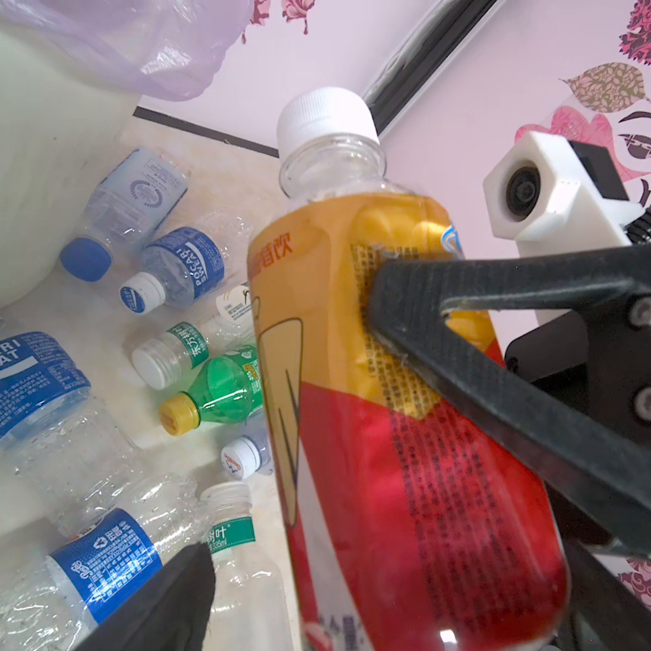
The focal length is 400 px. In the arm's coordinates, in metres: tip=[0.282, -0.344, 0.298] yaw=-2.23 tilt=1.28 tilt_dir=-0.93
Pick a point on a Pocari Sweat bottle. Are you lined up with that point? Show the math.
Pocari Sweat bottle: pixel (16, 387)
Going straight down, the gripper lands at: (373, 569)
Error right in the picture ≈ -0.096 m
Error up in the picture ≈ 0.117 m
Picture right, in the arm's axes = (cos(yaw), sin(yaw)) = (cos(-2.23), sin(-2.23)) = (-0.612, -0.790)
Picture up, in the arm's axes = (-sin(yaw), cos(yaw)) = (0.790, -0.612)
Move = error right × picture right + error up × picture up = -0.096 × (-0.612, -0.790) + 0.117 × (0.790, -0.612) = (0.151, 0.004) m
New position = tip + move = (0.282, -0.344) + (0.151, 0.004) = (0.433, -0.340) m
Length of the move = √(0.151² + 0.004²) = 0.151 m
Lined up (within 0.02 m)? 0.151 ≥ 0.02, so no
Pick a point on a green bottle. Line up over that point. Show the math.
Green bottle: pixel (222, 397)
Going straight down, the gripper lands at: (373, 569)
Error right in the picture ≈ 0.031 m, after correcting for the viewing angle (in raw pixels, the point is left of the landing spot)
Error up in the picture ≈ 0.174 m
Picture right, in the arm's axes = (cos(yaw), sin(yaw)) = (cos(-2.23), sin(-2.23)) = (-0.612, -0.790)
Picture up, in the arm's axes = (-sin(yaw), cos(yaw)) = (0.790, -0.612)
Move = error right × picture right + error up × picture up = 0.031 × (-0.612, -0.790) + 0.174 × (0.790, -0.612) = (0.118, -0.131) m
New position = tip + move = (0.282, -0.344) + (0.118, -0.131) = (0.400, -0.475) m
Length of the move = √(0.118² + (-0.131)²) = 0.176 m
Lined up before the move (within 0.02 m)? 0.176 ≥ 0.02, so no
